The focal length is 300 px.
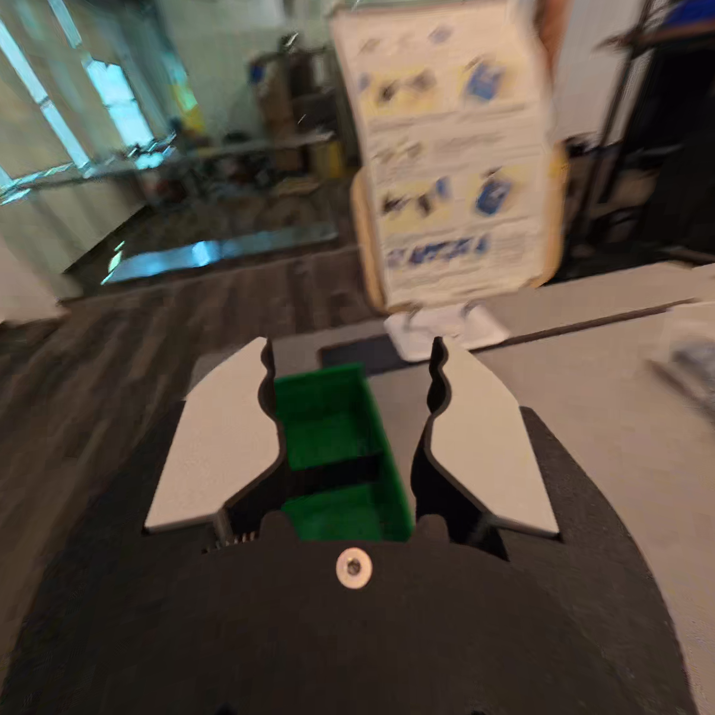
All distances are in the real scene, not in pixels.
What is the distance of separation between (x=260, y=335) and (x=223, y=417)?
2.00 m

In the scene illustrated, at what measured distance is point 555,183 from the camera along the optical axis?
0.48m

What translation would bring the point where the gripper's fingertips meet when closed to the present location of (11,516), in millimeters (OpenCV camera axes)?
(-1398, 652, 1068)

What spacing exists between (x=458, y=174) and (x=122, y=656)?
0.55 m

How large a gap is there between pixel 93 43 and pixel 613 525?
7.28 m

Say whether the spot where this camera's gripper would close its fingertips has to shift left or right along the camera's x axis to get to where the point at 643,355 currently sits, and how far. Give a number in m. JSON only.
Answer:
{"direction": "right", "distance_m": 0.526}

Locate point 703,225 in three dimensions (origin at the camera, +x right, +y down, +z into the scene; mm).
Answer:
(1431, -546, 1240)

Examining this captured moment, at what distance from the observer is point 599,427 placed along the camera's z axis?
45.3cm

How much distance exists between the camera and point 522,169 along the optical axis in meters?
0.46

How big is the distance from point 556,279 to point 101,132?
6.35 metres

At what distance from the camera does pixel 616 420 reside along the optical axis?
458 millimetres

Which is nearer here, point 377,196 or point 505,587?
point 505,587

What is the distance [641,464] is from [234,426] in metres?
0.54

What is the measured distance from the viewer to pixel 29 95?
335.4cm

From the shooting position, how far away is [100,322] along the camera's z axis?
236.4 centimetres

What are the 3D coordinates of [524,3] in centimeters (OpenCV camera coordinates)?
(175.3, -372.4, 315.6)

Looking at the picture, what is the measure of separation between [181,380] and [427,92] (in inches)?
70.21

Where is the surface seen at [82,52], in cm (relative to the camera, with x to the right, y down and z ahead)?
(-390.4, -432.1, 425.2)

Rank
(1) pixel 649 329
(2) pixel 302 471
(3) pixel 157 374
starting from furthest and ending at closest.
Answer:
(3) pixel 157 374
(1) pixel 649 329
(2) pixel 302 471

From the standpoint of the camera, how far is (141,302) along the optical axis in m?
2.56

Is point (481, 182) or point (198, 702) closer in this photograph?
point (198, 702)

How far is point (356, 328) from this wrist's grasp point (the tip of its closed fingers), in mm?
561

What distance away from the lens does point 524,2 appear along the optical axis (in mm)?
3156

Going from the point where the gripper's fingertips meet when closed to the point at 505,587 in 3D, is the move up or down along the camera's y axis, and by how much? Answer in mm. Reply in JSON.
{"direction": "down", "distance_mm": 45}

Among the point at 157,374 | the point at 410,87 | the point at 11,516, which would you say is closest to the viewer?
the point at 410,87

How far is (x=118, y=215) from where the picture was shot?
436.8 centimetres
